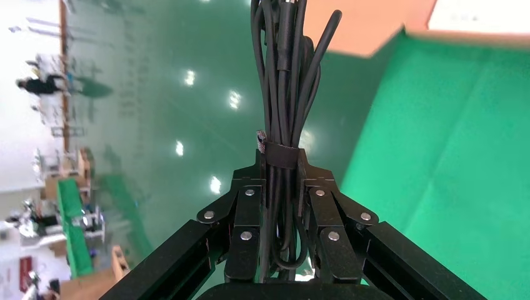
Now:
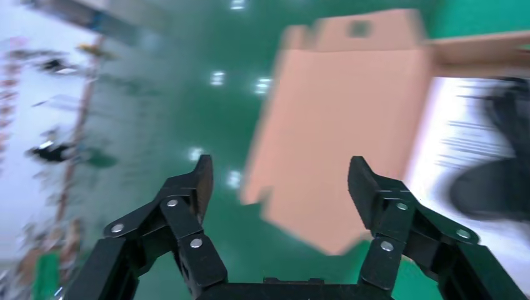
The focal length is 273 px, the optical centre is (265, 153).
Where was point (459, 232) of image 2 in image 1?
on the gripper
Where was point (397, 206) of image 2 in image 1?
on the gripper
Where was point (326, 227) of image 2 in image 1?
[357, 35]
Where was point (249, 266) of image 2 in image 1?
hidden
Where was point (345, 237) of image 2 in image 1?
[377, 39]
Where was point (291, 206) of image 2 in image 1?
[318, 27]
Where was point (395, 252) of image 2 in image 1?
on the gripper
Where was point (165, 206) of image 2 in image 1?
on the gripper
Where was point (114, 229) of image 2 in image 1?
on the gripper
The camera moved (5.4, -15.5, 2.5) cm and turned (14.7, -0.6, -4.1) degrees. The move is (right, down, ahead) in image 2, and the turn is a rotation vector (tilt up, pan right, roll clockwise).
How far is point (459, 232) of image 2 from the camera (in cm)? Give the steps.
In image 1: it moves with the camera, so can't triangulate
Depth ≈ 10.1 cm
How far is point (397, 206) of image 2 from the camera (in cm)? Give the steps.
In image 1: it moves with the camera, so can't triangulate
Depth ≈ 11.3 cm
